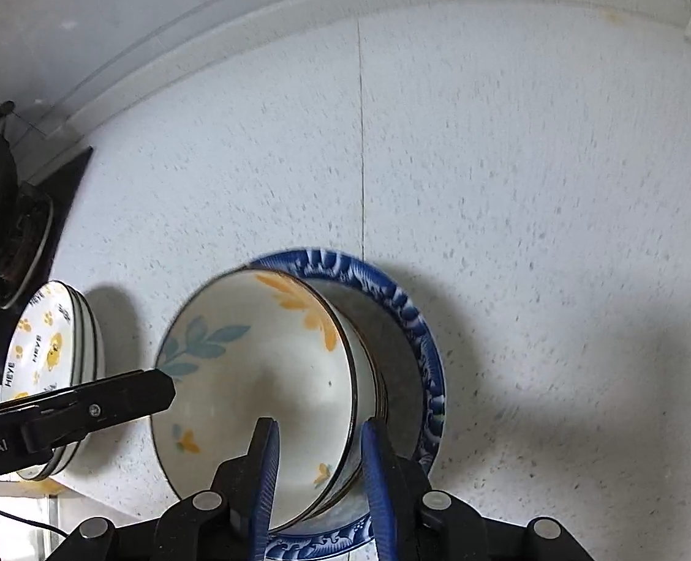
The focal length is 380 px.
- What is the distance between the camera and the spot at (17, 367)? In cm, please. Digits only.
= 26.2
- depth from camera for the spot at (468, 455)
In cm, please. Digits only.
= 16.4
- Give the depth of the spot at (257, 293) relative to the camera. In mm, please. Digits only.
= 158
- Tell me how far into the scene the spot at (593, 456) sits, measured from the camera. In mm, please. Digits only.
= 142
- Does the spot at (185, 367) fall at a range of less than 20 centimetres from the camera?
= yep
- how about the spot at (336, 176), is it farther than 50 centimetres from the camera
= nope
